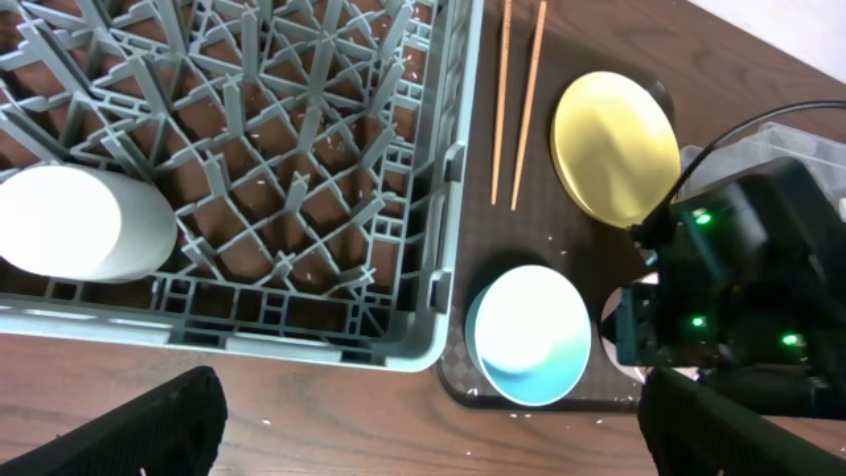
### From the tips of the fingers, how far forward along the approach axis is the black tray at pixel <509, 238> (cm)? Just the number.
31.8

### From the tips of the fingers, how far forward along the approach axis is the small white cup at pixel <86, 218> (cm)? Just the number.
13.4

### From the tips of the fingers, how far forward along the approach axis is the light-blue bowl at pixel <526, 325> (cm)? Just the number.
26.6

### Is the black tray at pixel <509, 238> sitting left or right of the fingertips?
right

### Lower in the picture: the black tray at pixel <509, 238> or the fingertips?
the fingertips

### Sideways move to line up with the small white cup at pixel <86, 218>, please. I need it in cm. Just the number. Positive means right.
-17.8

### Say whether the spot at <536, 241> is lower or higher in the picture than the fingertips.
higher

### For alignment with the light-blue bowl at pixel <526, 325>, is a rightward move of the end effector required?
yes

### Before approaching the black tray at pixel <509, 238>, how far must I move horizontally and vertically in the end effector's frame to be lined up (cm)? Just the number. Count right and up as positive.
(8.3, -11.8)

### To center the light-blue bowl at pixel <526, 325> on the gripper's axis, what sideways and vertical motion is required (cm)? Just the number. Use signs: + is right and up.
(9.7, -18.7)

